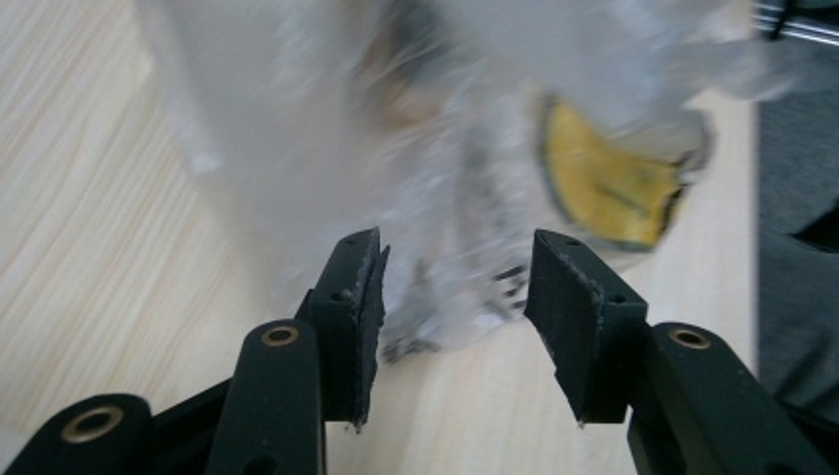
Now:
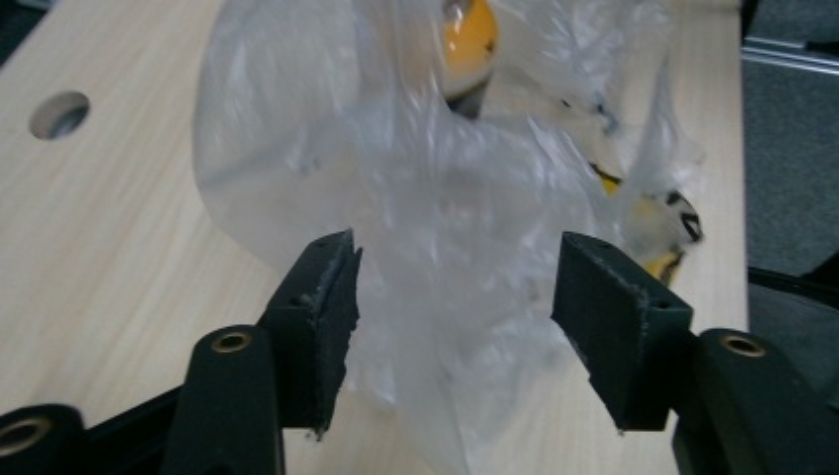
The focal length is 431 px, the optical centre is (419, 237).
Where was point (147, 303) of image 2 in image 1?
[39, 236]
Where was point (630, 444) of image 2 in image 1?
hidden
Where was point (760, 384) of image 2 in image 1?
on the gripper
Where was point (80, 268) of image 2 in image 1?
out of view
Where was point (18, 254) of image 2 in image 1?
out of view
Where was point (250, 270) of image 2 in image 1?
[170, 197]
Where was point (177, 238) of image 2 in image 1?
[80, 160]
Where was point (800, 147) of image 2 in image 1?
[782, 113]
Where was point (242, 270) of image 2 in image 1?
[160, 197]
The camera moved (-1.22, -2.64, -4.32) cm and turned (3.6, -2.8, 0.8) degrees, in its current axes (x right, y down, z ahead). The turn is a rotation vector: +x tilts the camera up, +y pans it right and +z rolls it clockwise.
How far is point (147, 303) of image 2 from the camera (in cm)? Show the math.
Same point in image 1: (39, 236)
Lens distortion: small
With the camera's turn undone = (39, 236) rotated by (-3.6, 2.8, -0.8) degrees = (74, 268)
Disparity in x = 74 - 147 = -73 px
Pixels from centre = 74 - 419 = -345 px
Depth = (focal length · move right - pixels from centre · move ahead) / disparity = (431 · (-1.22) - (-345) · (-4.32)) / (-73) = (-525.82 - 1490.4) / (-73) = -2016.22 / (-73) = 27.6 cm
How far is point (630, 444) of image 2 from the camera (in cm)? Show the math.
Same point in image 1: hidden, so can't triangulate
Depth ≈ 22.8 cm
